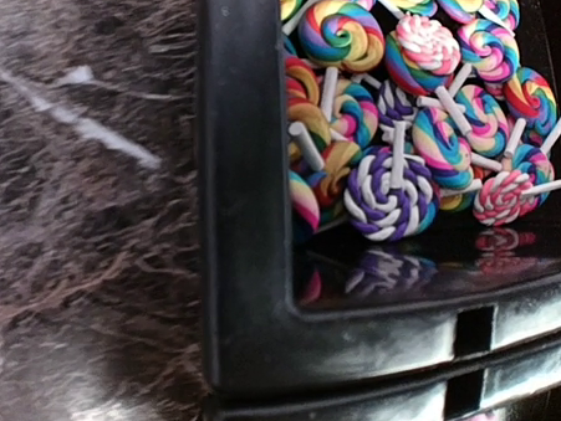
the spot at pixel <66, 404> depth:
13.1 centimetres
estimated depth of the spot at pixel <378, 375>:
4.8 centimetres
the spot at pixel <235, 114> depth value:
4.4 centimetres
